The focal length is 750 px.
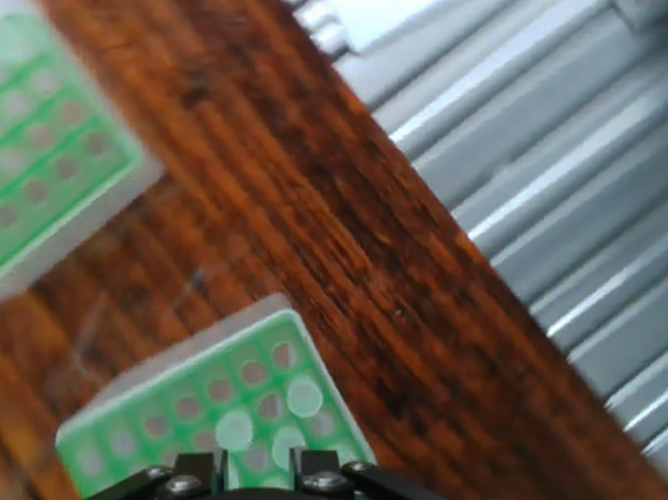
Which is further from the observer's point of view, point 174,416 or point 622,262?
point 622,262

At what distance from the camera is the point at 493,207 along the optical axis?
19.02 inches

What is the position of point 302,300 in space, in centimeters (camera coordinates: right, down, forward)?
(-2.0, 3.2, 47.2)

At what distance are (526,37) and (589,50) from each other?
40 millimetres

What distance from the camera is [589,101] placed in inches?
19.14

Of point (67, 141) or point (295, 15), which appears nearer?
point (67, 141)

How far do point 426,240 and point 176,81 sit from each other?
18.5 centimetres

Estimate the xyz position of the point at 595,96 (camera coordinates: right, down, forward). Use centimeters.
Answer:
(16.3, -9.6, 48.7)

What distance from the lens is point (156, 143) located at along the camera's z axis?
45.9cm

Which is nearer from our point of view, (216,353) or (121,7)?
(216,353)

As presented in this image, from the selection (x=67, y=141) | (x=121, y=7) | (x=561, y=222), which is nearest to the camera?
(x=67, y=141)

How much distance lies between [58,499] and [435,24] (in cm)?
38.0

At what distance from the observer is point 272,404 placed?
1.101ft

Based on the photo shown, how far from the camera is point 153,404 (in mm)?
334

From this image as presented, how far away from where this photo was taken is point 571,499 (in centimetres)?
49.2

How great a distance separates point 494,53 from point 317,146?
124 millimetres

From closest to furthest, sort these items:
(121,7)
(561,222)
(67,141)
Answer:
(67,141) < (121,7) < (561,222)

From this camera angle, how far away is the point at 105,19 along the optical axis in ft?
1.49

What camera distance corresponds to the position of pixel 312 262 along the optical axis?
47.2 centimetres

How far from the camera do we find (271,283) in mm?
470

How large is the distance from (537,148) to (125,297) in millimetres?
276

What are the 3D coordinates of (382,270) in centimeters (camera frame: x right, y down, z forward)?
(3.0, 1.3, 47.6)

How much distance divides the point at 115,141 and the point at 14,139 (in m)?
0.04
